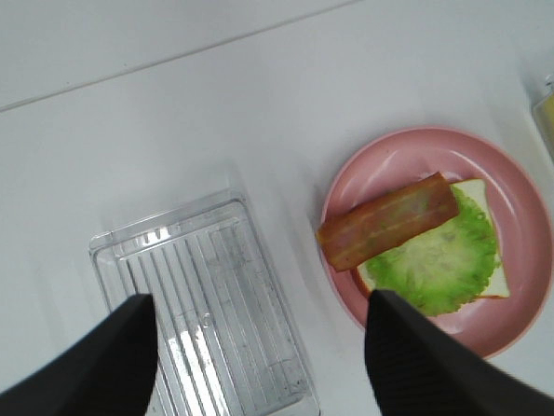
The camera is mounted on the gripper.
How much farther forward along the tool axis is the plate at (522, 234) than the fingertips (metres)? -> 0.283 m
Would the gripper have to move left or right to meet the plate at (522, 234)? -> Right
